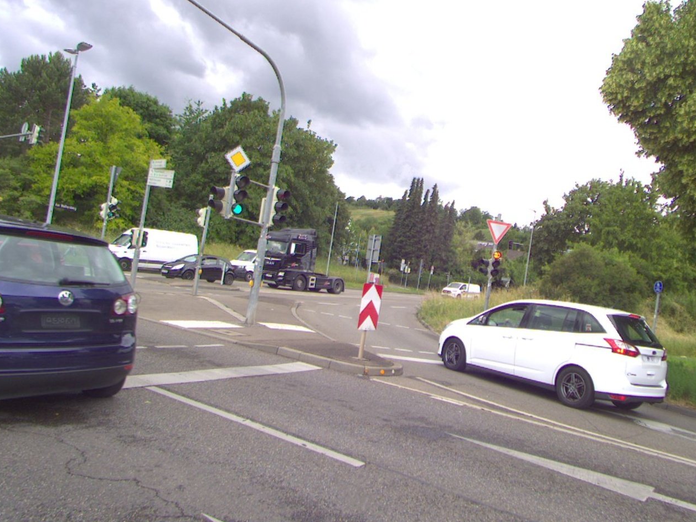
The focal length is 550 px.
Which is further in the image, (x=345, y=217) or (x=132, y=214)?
(x=345, y=217)

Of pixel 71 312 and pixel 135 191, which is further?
pixel 135 191

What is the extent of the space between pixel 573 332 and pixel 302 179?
61031mm

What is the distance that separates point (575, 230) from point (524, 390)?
39.1 m

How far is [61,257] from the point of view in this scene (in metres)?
5.80

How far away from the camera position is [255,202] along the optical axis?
56.5m

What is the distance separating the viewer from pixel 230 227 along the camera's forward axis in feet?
186

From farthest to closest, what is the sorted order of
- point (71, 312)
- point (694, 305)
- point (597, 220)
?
point (597, 220)
point (694, 305)
point (71, 312)

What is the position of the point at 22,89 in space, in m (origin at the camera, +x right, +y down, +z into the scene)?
(-27.67, -14.12, 50.41)

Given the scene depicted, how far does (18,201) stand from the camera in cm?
4926

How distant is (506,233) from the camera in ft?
57.3

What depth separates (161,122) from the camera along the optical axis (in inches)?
2623

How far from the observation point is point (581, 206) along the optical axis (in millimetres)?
42048

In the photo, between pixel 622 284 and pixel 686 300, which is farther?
pixel 686 300

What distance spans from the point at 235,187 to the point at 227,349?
50.1 meters

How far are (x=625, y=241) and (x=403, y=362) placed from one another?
1028 inches

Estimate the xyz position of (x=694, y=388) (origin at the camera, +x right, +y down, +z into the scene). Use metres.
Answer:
(6.75, 2.39, 9.96)

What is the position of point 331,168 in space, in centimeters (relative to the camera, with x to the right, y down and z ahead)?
(-187, -1065, 6606)

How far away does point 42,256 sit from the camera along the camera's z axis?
559cm

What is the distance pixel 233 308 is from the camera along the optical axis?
1622cm

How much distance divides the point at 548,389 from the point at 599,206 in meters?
35.8

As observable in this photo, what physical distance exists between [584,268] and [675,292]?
9344mm

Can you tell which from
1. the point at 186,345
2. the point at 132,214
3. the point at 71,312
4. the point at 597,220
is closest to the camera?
the point at 71,312
